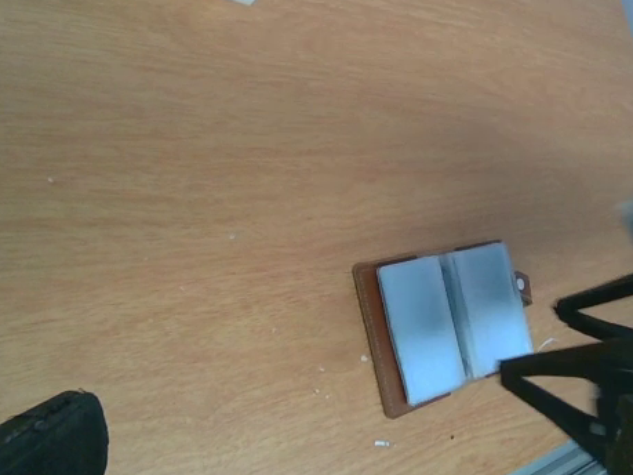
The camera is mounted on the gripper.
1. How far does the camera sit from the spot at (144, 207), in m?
0.299 metres
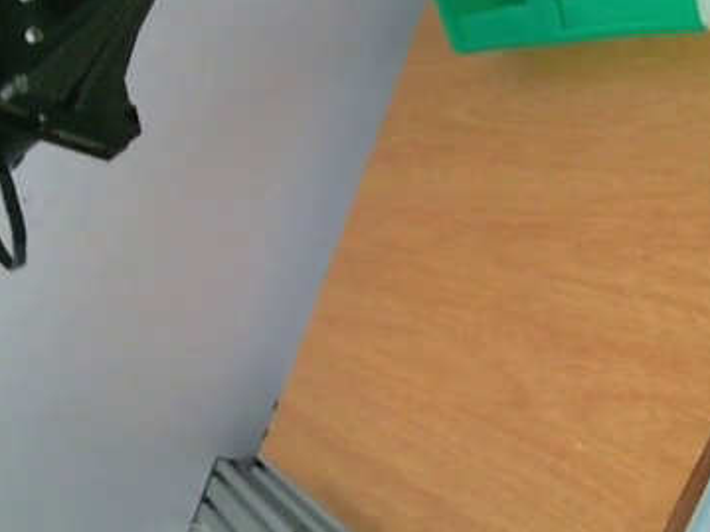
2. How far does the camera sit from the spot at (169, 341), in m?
0.757 metres
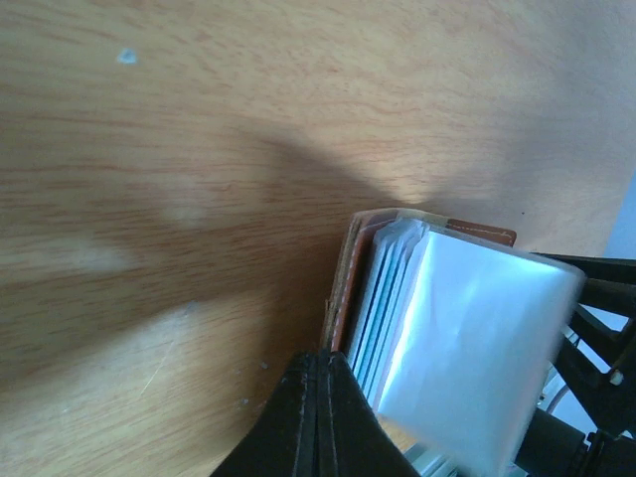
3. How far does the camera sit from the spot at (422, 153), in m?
0.157 metres
